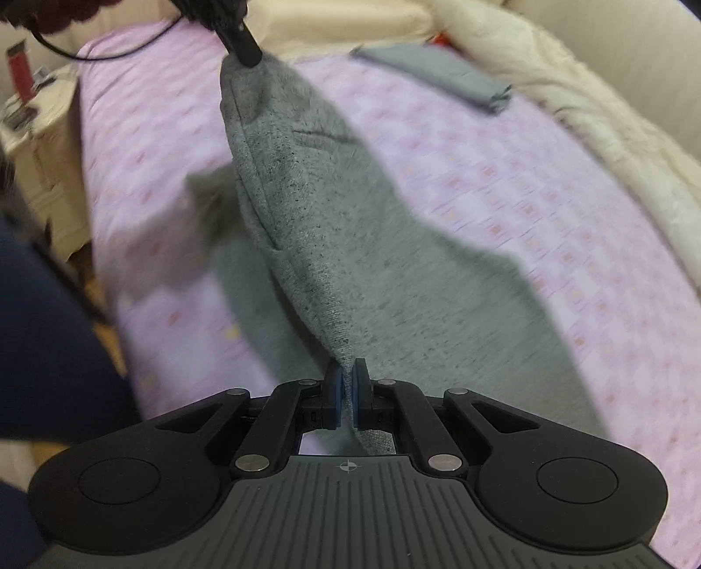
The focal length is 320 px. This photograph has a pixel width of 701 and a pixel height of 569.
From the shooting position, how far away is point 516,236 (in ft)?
1.068

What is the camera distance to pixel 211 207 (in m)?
0.272

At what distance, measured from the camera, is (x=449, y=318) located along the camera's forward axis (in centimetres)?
23.3

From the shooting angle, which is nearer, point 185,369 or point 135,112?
point 185,369

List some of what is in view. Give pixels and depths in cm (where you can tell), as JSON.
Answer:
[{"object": "purple bed", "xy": [503, 184], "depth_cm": 37.3}, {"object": "grey pants", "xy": [316, 228]}]

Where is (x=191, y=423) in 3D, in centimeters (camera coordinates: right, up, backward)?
(-4.1, -3.3, -7.2)

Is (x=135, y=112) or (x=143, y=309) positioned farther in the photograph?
(x=135, y=112)

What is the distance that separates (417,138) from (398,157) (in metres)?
0.062

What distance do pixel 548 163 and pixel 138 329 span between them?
59.4 cm

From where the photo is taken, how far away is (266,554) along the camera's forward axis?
0.116ft

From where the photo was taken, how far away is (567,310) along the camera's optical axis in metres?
0.293

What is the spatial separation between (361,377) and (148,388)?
0.572 feet

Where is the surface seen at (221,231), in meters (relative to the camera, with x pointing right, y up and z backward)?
(-0.111, 0.054, -0.262)

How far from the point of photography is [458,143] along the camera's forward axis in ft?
1.315

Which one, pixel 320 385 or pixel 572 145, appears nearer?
pixel 320 385

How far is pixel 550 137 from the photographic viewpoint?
51.1 cm

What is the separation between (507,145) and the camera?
0.440m

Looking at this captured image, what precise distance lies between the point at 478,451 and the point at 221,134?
386mm
